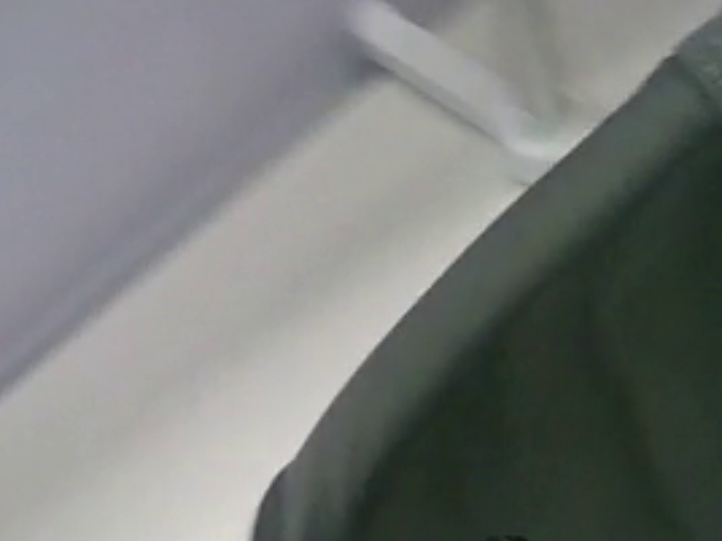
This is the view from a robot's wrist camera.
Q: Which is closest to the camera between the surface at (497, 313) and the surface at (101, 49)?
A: surface at (497, 313)
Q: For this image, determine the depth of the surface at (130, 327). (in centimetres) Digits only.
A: 73.2
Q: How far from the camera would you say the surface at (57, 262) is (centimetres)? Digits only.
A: 73.9
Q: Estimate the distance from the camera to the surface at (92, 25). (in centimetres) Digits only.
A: 65.7
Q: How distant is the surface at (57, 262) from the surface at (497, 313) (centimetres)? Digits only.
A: 61.8
